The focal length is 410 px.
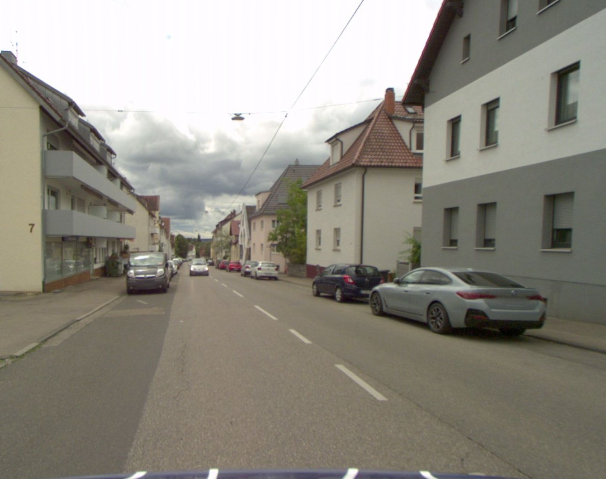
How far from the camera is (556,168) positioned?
41.3ft

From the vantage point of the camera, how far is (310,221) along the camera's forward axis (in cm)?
3396

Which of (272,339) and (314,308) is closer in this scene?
(272,339)

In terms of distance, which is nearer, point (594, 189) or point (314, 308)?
point (594, 189)

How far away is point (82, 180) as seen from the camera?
1863 cm

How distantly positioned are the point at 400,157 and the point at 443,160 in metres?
9.21

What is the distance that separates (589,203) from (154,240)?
199 ft

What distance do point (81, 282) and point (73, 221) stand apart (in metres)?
7.38

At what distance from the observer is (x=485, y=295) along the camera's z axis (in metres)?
8.95

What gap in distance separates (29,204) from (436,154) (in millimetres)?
17203

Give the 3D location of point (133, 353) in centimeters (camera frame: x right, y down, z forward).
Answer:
(-309, 205, 687)

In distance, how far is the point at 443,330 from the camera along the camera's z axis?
9.36 meters

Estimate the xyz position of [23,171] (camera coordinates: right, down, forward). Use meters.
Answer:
(-12.42, -3.08, 16.25)

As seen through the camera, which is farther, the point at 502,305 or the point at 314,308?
the point at 314,308

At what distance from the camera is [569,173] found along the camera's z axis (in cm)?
1223

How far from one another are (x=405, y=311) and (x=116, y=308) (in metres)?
9.32

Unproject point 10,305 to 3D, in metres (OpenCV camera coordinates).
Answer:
(-10.98, 2.46, 13.38)

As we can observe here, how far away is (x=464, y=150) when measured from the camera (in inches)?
635

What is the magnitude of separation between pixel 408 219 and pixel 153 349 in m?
21.0

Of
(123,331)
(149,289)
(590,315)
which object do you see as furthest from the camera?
(149,289)

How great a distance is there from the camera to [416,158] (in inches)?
1039

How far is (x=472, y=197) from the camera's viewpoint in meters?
15.6

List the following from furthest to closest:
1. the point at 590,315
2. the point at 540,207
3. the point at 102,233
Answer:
the point at 102,233 → the point at 540,207 → the point at 590,315
